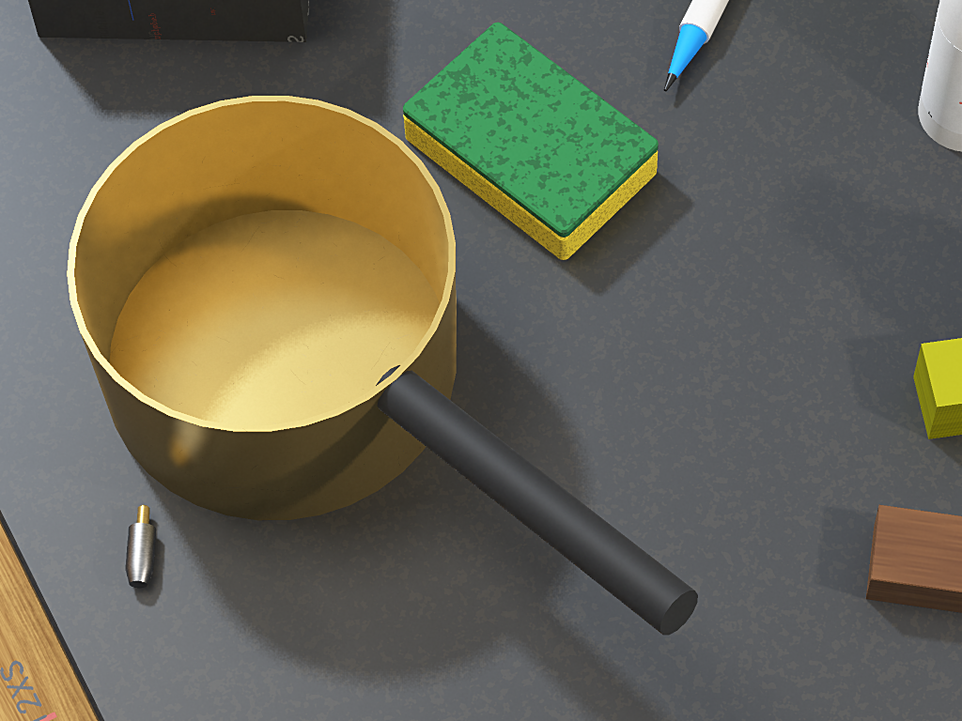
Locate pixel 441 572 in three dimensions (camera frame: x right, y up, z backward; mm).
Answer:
(-18, -95, -1272)

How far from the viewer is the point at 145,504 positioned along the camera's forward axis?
50.82 inches

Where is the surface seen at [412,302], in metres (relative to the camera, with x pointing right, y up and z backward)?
(-0.032, 0.027, -1.332)

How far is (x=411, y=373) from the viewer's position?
3.990 ft

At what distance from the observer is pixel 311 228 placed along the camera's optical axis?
4.438 feet

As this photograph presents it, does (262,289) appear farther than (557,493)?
Yes

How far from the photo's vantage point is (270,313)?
1.33 meters

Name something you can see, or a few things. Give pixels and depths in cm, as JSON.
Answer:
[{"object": "pot", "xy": [299, 320], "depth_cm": 132.9}]

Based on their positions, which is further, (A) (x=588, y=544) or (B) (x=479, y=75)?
(B) (x=479, y=75)

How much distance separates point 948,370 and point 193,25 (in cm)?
40.9

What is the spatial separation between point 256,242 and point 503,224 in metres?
0.12

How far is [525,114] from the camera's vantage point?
1352mm

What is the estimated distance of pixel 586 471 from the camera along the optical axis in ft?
4.24

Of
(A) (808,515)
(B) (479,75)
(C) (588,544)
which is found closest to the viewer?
(C) (588,544)

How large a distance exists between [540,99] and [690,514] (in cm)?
21.8

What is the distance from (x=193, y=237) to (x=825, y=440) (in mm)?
314

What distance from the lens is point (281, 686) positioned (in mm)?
1248

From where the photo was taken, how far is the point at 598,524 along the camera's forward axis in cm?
115.4
